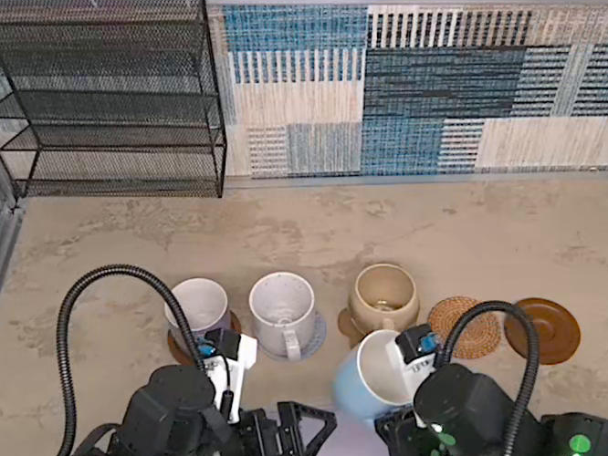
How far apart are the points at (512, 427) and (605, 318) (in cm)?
57.7
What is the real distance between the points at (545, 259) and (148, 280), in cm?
71.9
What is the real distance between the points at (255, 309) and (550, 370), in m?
0.43
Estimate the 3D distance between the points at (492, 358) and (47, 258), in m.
0.72
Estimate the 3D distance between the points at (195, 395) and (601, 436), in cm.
32.3
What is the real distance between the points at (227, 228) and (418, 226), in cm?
32.2
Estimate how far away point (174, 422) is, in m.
0.56
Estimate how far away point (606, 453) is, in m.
0.53
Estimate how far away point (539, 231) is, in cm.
115.4
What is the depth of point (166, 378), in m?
0.58
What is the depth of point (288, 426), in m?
0.64
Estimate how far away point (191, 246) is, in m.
1.14
